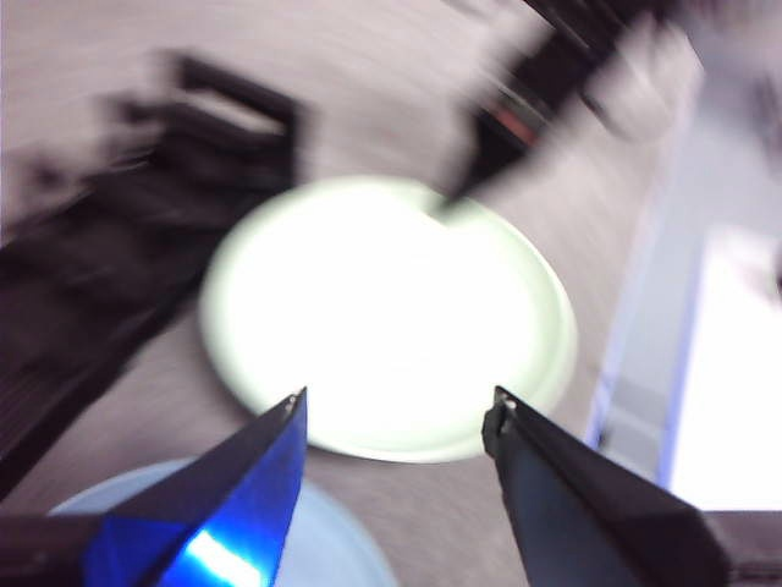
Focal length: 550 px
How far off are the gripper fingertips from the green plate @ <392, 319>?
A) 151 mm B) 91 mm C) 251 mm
C
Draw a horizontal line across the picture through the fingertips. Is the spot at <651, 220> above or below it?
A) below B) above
B
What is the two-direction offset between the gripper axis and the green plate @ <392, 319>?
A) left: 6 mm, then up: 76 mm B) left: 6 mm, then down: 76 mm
B
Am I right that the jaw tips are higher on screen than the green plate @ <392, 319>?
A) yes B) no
B
